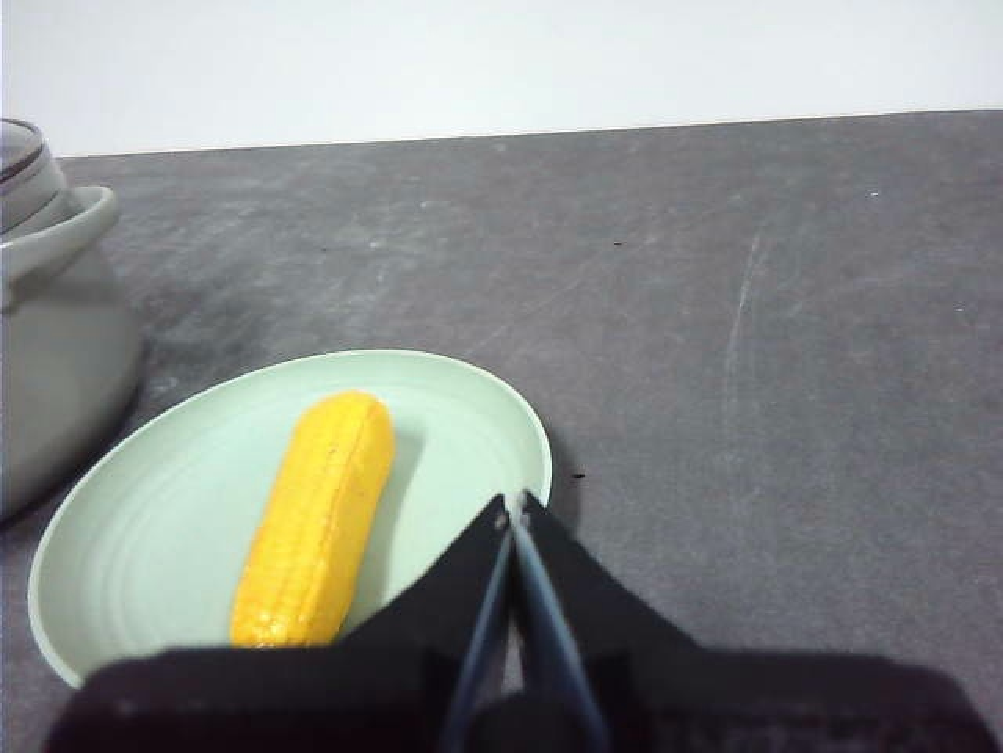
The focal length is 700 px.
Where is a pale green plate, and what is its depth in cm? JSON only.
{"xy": [137, 563], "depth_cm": 28.7}
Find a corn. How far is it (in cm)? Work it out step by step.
Position in the image: (301, 571)
Edge pixels: (267, 508), (365, 540)
Apparent size = √((365 - 267)² + (540 - 508)²) = 103 px
True size ≈ 3.8 cm
Distance = focal length × true size / apparent size = 700 × 3.8 / 103 = 25.8 cm
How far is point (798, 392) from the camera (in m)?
0.35
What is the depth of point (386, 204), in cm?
62.6
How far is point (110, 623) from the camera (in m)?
0.26
